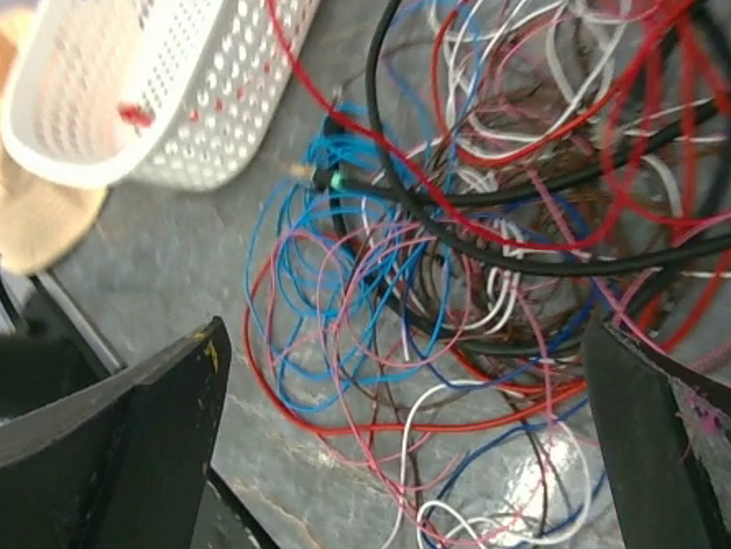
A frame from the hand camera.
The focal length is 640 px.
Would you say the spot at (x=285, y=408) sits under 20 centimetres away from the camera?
no

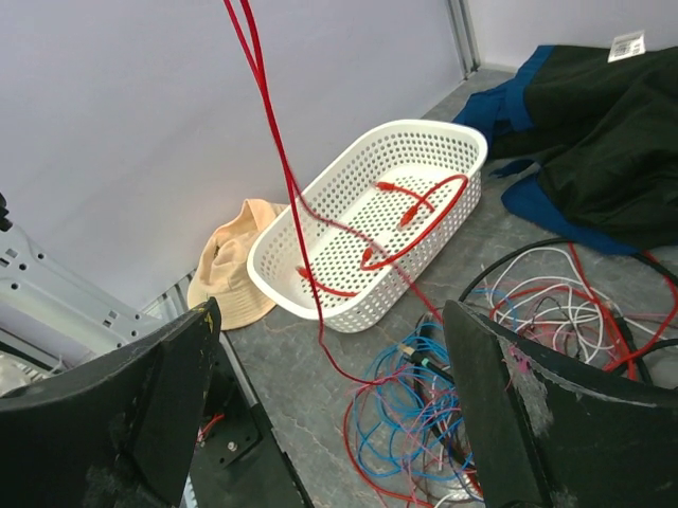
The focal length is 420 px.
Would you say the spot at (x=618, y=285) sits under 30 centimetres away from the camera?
no

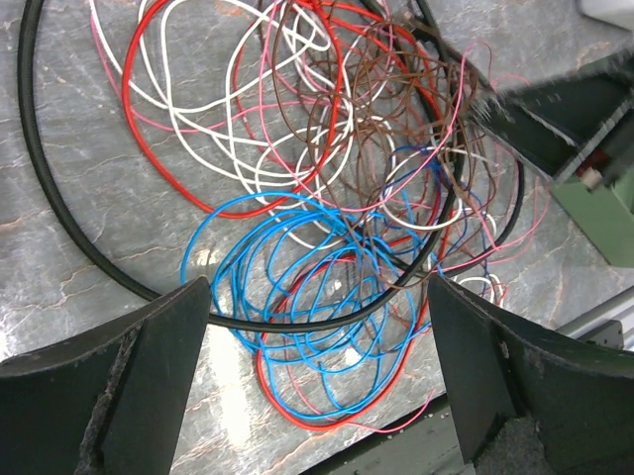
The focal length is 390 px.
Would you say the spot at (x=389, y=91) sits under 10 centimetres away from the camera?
no

